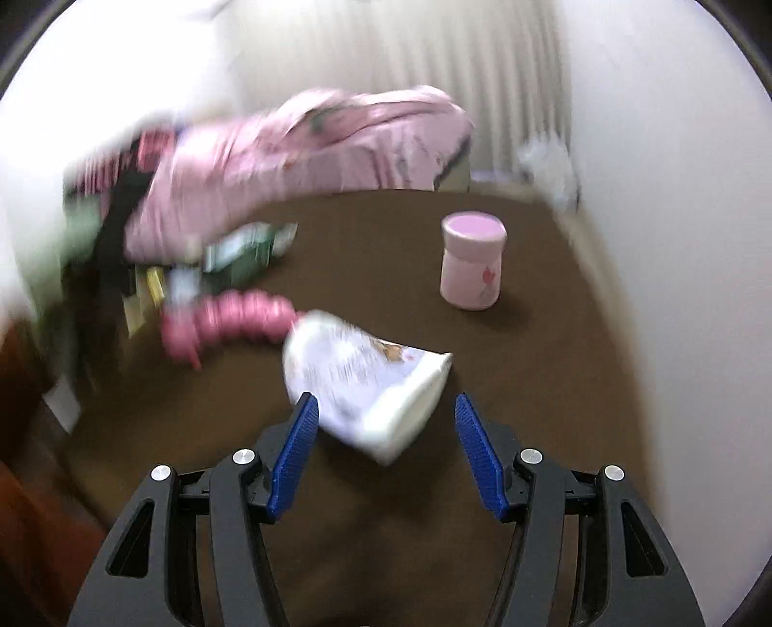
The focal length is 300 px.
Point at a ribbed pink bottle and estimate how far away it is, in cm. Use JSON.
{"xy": [231, 320], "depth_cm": 23.5}
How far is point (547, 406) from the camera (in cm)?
16.7
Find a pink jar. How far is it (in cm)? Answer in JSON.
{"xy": [473, 263], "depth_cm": 22.1}
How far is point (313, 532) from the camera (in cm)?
12.6
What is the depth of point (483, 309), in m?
0.242
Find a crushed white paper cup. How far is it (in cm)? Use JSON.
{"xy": [371, 386], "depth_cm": 14.2}
